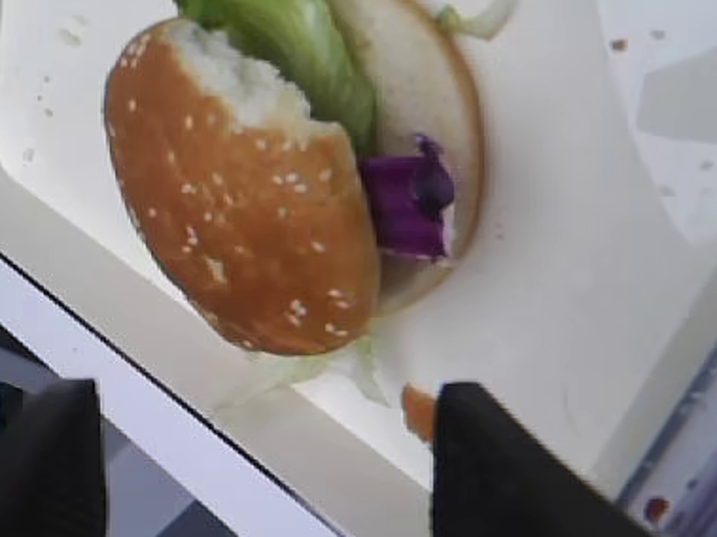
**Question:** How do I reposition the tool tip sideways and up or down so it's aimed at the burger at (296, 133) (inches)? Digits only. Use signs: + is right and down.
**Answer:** (0.2, -0.8)

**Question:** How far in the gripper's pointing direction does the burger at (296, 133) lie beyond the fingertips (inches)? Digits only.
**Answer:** 3.0

